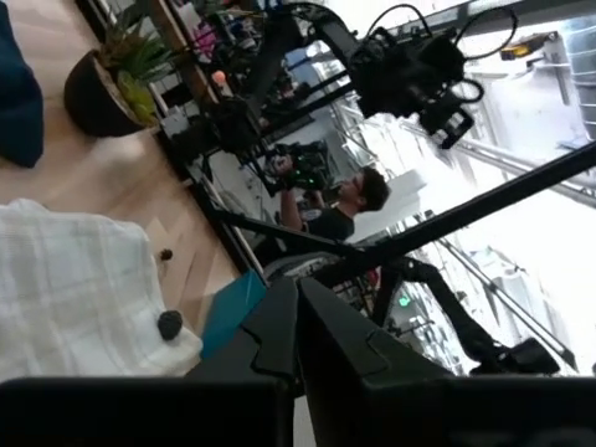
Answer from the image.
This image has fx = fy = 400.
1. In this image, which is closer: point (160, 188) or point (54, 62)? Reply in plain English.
Point (54, 62) is closer to the camera.
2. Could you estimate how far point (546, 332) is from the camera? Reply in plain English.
Close to 396.4 cm.
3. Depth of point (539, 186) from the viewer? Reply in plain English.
75.8 cm.
